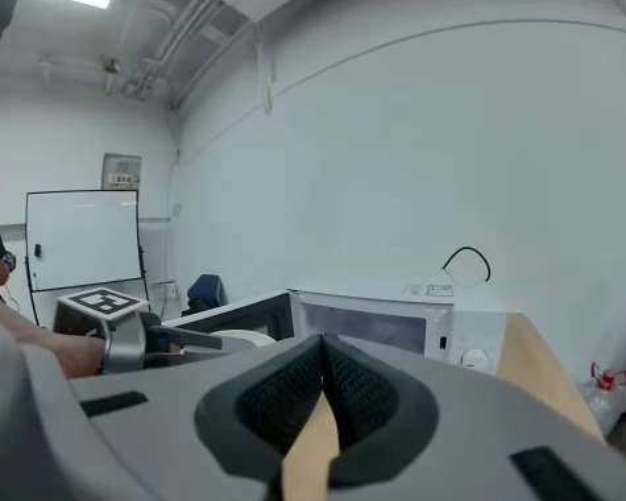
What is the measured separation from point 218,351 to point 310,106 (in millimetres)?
1221

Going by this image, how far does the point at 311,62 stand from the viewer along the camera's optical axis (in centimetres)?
92.8

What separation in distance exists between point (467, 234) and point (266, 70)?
164.6 centimetres

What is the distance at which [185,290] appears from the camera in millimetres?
2181

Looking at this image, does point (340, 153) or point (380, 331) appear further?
point (340, 153)

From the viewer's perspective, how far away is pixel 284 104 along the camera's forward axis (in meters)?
1.077

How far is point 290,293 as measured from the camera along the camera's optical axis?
43.7 cm

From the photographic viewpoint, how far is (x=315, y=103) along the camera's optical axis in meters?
0.950

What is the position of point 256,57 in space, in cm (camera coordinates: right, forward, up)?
(-49.5, 118.8, 156.1)

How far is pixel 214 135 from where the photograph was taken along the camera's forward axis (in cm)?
155.7

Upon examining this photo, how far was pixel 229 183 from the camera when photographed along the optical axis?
4.749ft

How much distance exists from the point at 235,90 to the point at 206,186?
2.922 ft

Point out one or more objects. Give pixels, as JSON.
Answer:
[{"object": "microwave", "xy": [393, 319]}]

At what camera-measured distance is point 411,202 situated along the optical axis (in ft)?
2.473

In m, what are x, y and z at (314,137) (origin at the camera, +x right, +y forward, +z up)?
(0.001, 0.981, 0.609)

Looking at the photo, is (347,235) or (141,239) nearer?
(347,235)

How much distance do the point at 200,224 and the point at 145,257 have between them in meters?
0.904

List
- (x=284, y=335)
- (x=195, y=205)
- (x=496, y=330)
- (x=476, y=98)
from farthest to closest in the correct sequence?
(x=195, y=205) → (x=476, y=98) → (x=284, y=335) → (x=496, y=330)
